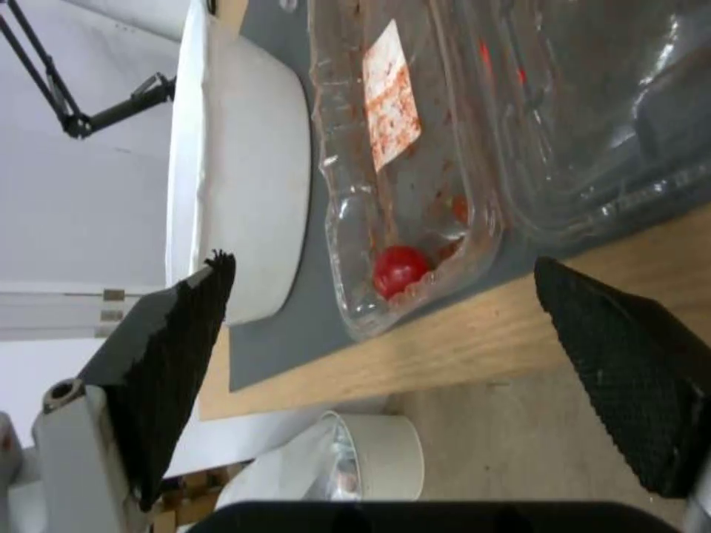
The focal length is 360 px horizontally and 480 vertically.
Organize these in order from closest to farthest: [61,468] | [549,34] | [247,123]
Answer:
[61,468] < [549,34] < [247,123]

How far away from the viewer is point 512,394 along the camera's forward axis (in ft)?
3.23

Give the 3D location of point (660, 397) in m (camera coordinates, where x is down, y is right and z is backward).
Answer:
(0.020, 0.062, -0.073)

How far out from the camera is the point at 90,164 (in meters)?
1.06

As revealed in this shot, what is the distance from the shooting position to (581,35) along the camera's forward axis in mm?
128

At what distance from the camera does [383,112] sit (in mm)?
204

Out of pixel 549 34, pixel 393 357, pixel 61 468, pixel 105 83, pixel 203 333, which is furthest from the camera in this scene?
pixel 105 83

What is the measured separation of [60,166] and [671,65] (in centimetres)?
129.1

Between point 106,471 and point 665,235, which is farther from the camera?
point 665,235

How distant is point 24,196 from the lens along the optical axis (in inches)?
36.14

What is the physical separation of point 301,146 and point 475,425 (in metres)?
0.97

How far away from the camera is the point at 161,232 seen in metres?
1.14

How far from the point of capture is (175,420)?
8.7 centimetres

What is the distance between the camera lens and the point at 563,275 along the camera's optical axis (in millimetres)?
107

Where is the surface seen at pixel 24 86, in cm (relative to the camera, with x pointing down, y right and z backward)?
(-36.9, -89.9, -96.9)

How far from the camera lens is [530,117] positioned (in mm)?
141

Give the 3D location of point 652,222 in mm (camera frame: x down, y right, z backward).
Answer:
(-10, 90, -109)

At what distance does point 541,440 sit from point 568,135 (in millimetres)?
948

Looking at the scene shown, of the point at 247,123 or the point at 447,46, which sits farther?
the point at 247,123

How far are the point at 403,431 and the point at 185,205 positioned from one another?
1.00 m

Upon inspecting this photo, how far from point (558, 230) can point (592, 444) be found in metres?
0.88

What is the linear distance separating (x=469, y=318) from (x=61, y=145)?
1.26 meters

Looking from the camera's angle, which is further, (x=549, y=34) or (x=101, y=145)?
(x=101, y=145)
